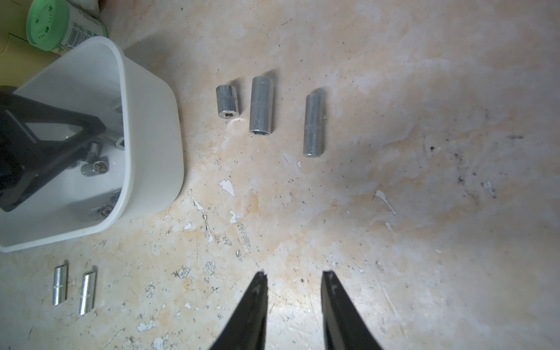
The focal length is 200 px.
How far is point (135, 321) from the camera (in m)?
0.233
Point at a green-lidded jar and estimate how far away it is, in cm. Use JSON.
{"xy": [61, 26], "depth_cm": 23.5}
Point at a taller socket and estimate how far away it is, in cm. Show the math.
Pixel: (263, 85)
Opposite edges: (260, 134), (262, 76)
Apparent span = √((262 − 260)² + (134 − 76)²) = 58 px
Actual span ≈ 4.8 cm
Depth = focal length × actual span ÷ apparent span = 200 × 4.8 ÷ 58 = 16.6 cm
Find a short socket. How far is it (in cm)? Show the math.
Pixel: (226, 92)
Opposite edges: (217, 102), (238, 100)
Apparent span = √((238 − 217)² + (102 − 100)²) = 21 px
Actual span ≈ 2.0 cm
Depth = focal length × actual span ÷ apparent span = 200 × 2.0 ÷ 21 = 19.0 cm
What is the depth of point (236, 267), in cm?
19.1
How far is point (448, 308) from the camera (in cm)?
13.5
